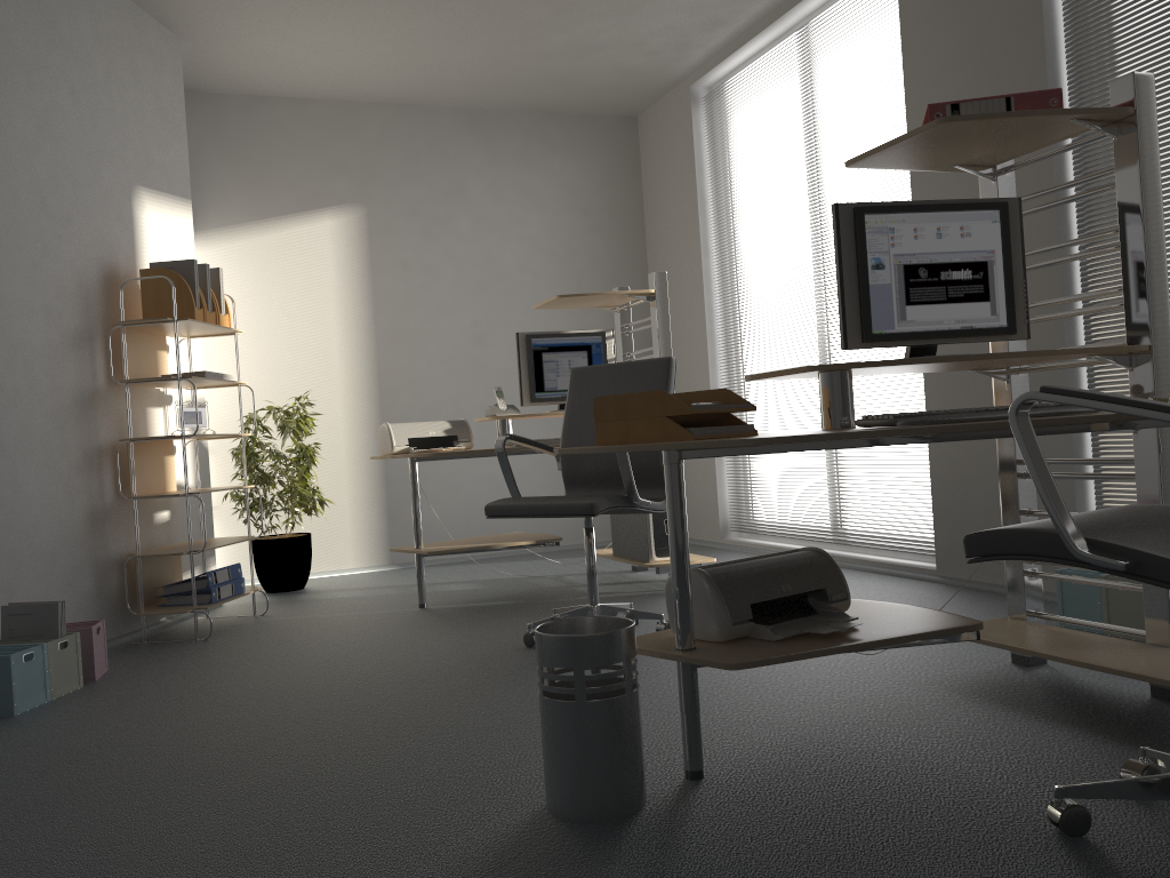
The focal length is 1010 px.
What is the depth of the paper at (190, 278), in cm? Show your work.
Edges: (150, 262), (200, 305)
Actual size ≈ 29.6 cm
Apparent size = √((200 - 150)² + (305 - 262)²) = 66 px
Distance = focal length · actual size / apparent size = 1010 · 29.6 / 66 = 453.0 cm
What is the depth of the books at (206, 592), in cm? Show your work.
Edges: (159, 605), (245, 585)
Actual size ≈ 40.5 cm
Apparent size = √((245 - 159)² + (605 - 585)²) = 88 px
Distance = focal length · actual size / apparent size = 1010 · 40.5 / 88 = 464.8 cm
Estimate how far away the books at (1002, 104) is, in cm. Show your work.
Edges: (925, 113), (1062, 97)
Actual size ≈ 36.6 cm
Apparent size = √((1062 - 925)² + (113 - 97)²) = 138 px
Distance = focal length · actual size / apparent size = 1010 · 36.6 / 138 = 267.9 cm
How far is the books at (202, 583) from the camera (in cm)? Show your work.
Edges: (159, 595), (242, 573)
Actual size ≈ 39.3 cm
Apparent size = √((242 - 159)² + (595 - 573)²) = 86 px
Distance = focal length · actual size / apparent size = 1010 · 39.3 / 86 = 461.5 cm
